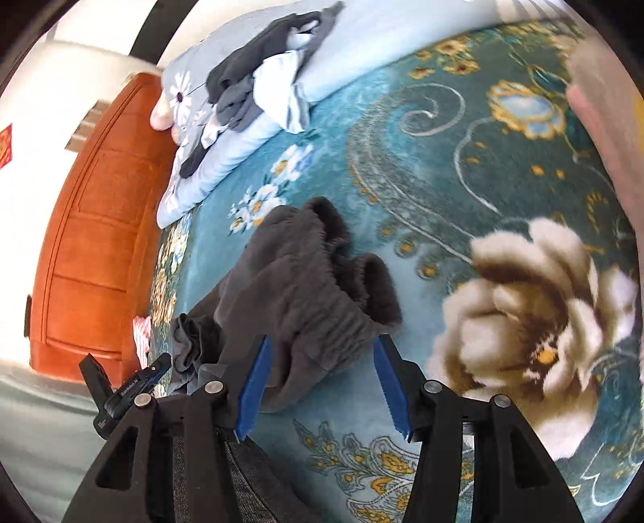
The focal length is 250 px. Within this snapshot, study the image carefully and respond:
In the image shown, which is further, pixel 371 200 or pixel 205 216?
pixel 205 216

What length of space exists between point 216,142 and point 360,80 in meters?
0.403

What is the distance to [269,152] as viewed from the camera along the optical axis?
397 mm

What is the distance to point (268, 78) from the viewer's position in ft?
1.026

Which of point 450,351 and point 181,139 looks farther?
point 181,139

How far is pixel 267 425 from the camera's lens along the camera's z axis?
0.254 m

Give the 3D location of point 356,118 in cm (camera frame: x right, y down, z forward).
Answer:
(4.5, -19.8, 26.1)

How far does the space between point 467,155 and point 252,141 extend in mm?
384

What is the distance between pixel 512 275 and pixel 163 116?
4.495 feet

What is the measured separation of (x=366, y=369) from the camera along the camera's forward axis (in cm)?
19.0

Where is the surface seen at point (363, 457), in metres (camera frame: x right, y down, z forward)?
(0.036, 0.153, 0.168)

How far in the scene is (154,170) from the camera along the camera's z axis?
925 millimetres

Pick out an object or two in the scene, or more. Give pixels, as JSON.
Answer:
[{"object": "elastic waistband", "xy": [322, 305]}]

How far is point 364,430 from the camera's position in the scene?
175 millimetres

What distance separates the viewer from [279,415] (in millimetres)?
243

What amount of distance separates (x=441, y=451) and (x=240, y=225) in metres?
0.426

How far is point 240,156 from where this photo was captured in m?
0.440
